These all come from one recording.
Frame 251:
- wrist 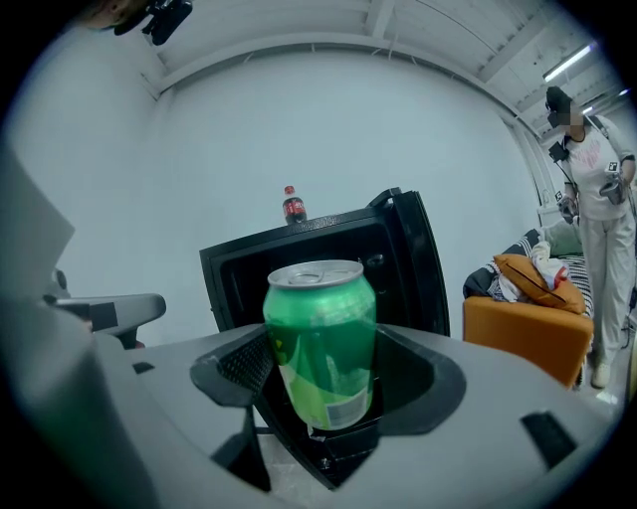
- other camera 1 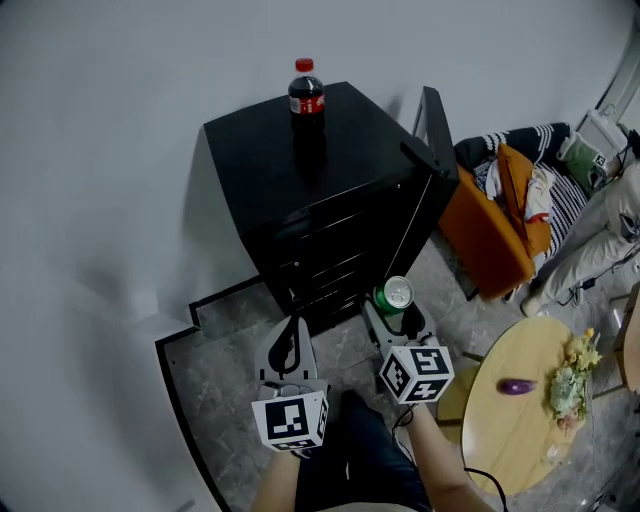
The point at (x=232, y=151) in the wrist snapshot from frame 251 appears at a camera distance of 61 cm.
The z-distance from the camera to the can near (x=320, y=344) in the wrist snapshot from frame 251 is 6 cm.
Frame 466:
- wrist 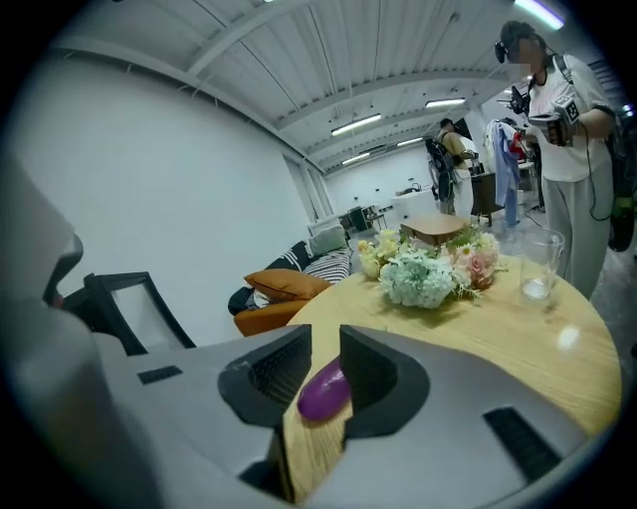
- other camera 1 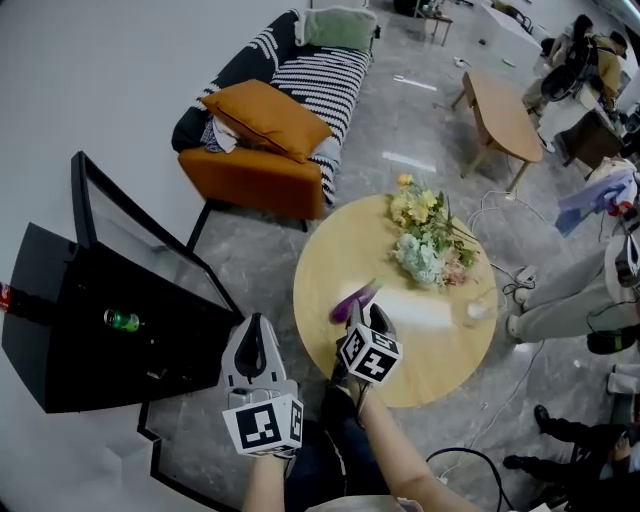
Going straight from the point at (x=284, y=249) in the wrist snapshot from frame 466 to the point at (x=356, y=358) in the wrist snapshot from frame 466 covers 184 cm.
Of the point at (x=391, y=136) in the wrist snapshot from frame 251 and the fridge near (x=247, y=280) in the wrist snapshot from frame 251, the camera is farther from the point at (x=391, y=136) in the wrist snapshot from frame 251.
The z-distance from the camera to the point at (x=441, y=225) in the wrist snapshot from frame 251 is 66 cm.
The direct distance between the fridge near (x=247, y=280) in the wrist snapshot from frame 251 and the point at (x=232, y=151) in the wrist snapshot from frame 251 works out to 71 cm.
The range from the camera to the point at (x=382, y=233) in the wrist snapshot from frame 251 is 28 cm.
